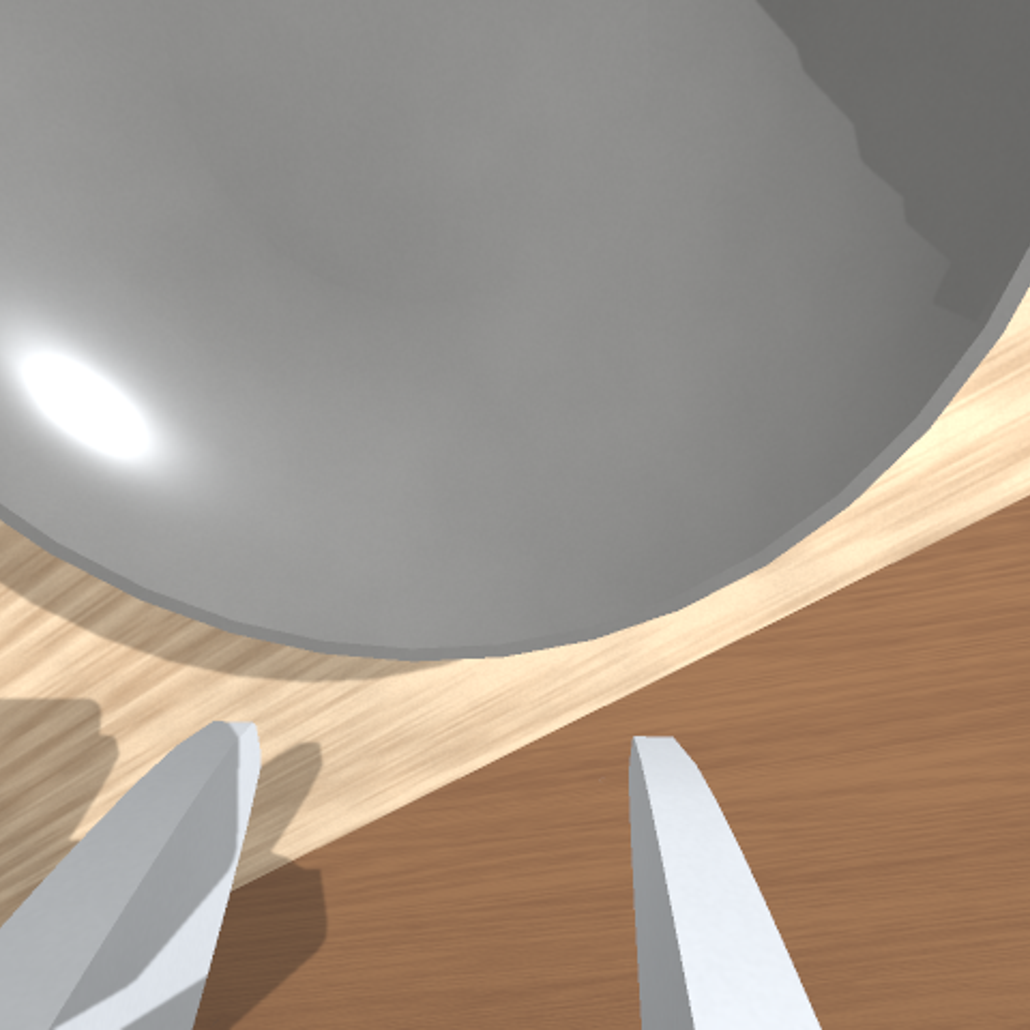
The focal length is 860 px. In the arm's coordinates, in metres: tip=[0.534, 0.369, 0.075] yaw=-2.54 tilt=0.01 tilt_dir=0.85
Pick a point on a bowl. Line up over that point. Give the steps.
Bowl: pixel (445, 284)
Going straight down, the gripper lands at: (486, 484)
Error right in the image ≈ -0.009 m
Error up in the image ≈ 0.035 m
Image right, in the arm's axes = (cos(yaw), sin(yaw)) = (cos(-2.54), sin(-2.54)) = (-0.824, -0.566)
Image up, in the arm's axes = (-sin(yaw), cos(yaw)) = (0.566, -0.824)
Move = error right · image right + error up · image up = -0.009 · (-0.824, -0.566) + 0.035 · (0.566, -0.824) = (0.027, -0.024) m
Target = tip + move = (0.534, 0.369) + (0.027, -0.024) = (0.561, 0.345) m
Length of the move = √(0.027² + (-0.024)²) = 0.036 m
Lined up before moving (within 0.02 m)? 0.036 ≥ 0.02, so no
